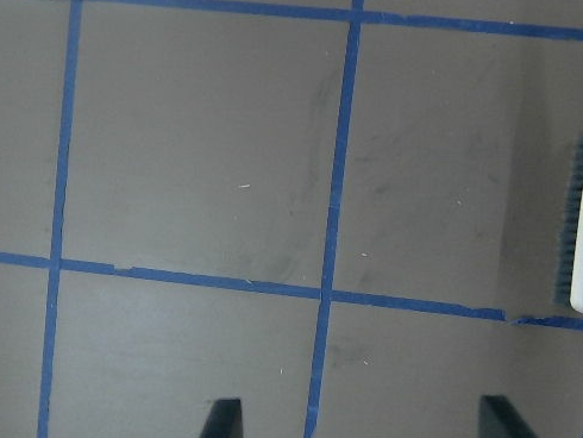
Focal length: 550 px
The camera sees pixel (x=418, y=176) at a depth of 46.3 centimeters.
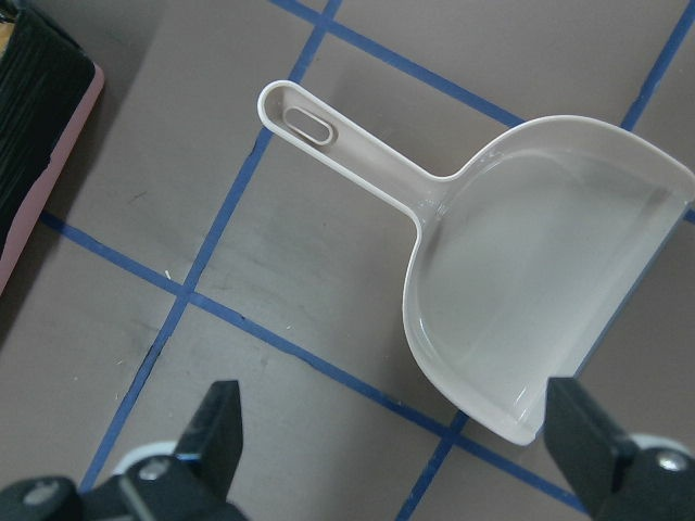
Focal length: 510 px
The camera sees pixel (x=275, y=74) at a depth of 39.2 centimeters.
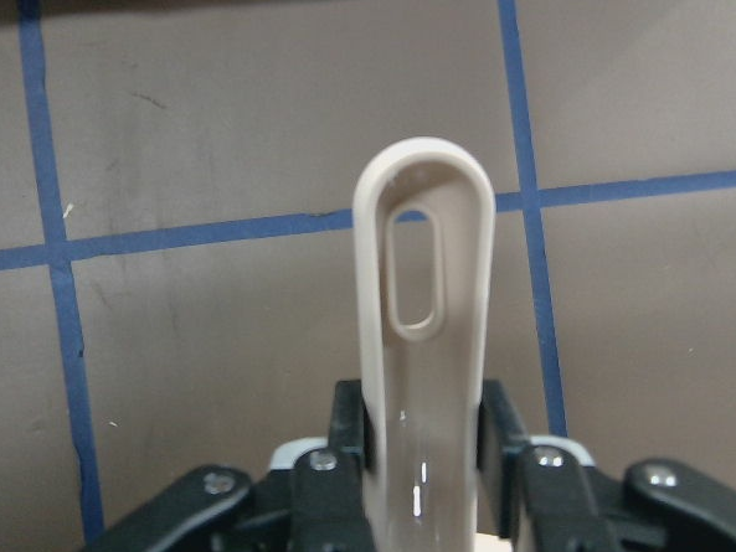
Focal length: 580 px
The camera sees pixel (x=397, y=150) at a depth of 12.6 centimeters.
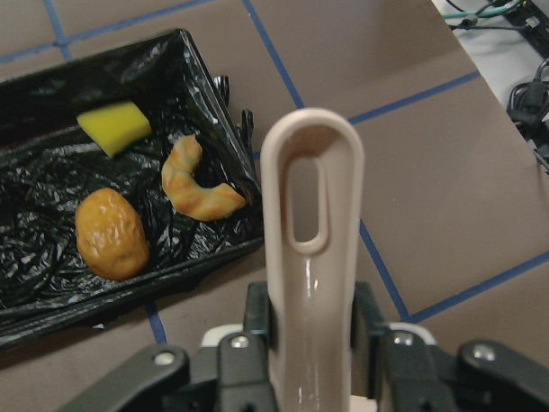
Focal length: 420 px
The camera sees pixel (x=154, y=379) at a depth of 9.6 centimeters.
